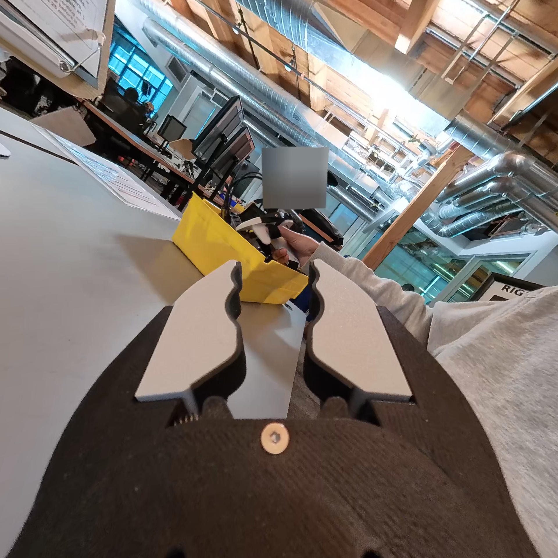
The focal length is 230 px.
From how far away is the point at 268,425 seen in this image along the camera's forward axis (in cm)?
5.2

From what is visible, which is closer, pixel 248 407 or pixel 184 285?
pixel 248 407

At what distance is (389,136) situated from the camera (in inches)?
143.04

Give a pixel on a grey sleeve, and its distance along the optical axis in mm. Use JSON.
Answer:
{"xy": [483, 362], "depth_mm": 275}

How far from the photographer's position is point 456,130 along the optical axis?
2.239 metres

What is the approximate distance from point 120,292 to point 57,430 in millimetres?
144

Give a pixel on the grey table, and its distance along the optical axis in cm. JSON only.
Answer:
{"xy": [75, 271], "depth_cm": 21.9}

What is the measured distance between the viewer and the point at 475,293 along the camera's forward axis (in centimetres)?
77.7

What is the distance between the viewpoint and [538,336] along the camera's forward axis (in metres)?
0.258

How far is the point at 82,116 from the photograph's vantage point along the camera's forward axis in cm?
204.3

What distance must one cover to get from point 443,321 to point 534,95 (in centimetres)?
289.1

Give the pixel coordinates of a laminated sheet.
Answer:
(114, 184)

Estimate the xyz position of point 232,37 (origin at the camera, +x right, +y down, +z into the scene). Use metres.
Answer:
(-0.970, -4.999, 4.837)

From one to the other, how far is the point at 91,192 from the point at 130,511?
50.6cm

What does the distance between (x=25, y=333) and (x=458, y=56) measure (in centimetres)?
352.3

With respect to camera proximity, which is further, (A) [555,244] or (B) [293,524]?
(A) [555,244]

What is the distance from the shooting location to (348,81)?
12.149 ft

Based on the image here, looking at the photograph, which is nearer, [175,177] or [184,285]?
[184,285]

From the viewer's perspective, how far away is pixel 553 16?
1.822 metres

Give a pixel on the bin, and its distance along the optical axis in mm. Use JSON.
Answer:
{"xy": [211, 241], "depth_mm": 423}

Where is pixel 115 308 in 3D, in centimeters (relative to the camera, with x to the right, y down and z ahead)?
(-14.9, 2.7, 21.3)
